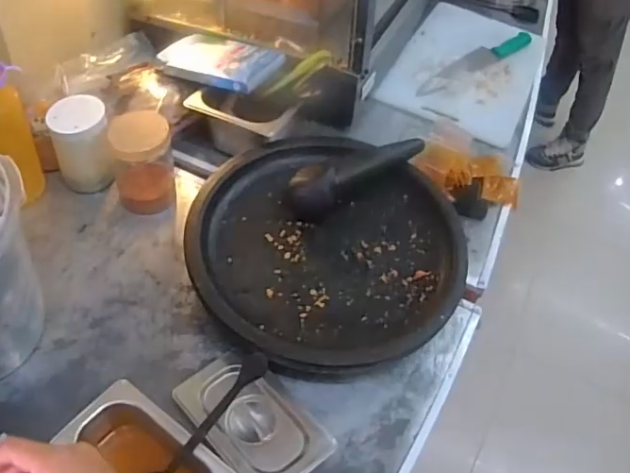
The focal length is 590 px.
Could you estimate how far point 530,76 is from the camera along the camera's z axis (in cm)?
114.3

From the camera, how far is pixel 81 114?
0.785 metres

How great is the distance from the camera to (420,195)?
84.0cm

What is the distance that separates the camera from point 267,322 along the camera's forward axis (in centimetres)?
69.6

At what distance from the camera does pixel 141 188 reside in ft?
2.683

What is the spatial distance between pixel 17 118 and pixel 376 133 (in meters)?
0.600

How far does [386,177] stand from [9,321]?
557 mm

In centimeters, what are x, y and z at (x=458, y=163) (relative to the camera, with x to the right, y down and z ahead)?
(22.9, -11.0, 89.2)

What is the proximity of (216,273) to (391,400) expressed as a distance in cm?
27.4

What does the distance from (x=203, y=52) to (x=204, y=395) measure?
22.10 inches

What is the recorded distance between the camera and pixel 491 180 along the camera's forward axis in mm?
933

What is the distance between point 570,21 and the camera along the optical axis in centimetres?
186.1

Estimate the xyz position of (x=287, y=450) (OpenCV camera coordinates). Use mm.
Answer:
(-23, 242, 634)

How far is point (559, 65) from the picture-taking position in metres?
2.103

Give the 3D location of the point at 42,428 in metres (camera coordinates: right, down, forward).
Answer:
(-0.318, 0.238, 0.623)

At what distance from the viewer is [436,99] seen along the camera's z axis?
1076 mm

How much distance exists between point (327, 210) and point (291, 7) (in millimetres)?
348
